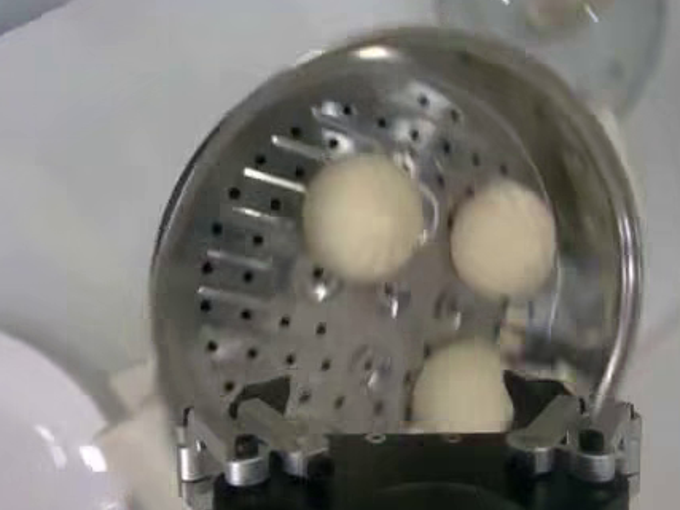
How far is point (351, 413) from me, looking through this camera? Answer in m. Tell me briefly.
Answer:
Along the camera's viewing axis, point (351, 413) is 0.353 m out.
Of point (163, 469) and point (110, 152), is the latter farther from the camera?
Answer:
Yes.
Is point (669, 423) more in the foreground than point (561, 289)?
Answer:
No.
how far away is point (623, 322) from the camera in this shot
Answer in m. Tell me briefly.
Answer:
The camera is separated from point (623, 322) by 0.337 m.
